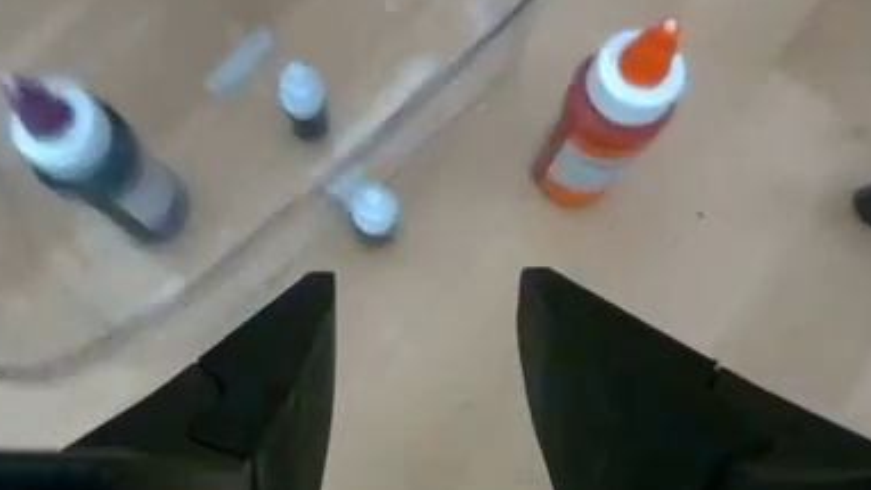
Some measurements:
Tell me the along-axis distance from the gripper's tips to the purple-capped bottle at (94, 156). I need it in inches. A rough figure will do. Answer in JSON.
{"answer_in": 5}
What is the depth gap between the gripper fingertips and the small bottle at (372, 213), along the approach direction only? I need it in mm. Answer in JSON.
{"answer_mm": 188}
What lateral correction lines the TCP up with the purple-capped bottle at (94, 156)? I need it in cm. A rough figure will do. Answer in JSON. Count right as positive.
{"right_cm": -9}
